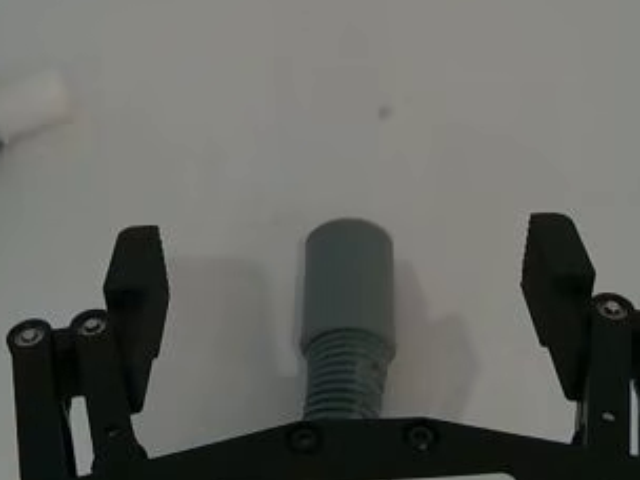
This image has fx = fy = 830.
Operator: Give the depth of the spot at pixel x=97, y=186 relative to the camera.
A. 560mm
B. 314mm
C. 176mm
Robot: B. 314mm
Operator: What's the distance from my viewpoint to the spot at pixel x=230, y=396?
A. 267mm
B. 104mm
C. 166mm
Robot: A. 267mm
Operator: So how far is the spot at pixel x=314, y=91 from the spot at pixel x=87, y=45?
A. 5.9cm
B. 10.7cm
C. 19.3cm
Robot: B. 10.7cm
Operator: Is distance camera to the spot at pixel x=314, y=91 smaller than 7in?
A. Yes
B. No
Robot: B. No
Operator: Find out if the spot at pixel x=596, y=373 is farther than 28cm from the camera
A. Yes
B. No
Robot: B. No
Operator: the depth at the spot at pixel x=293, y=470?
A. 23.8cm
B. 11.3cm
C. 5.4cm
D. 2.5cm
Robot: B. 11.3cm
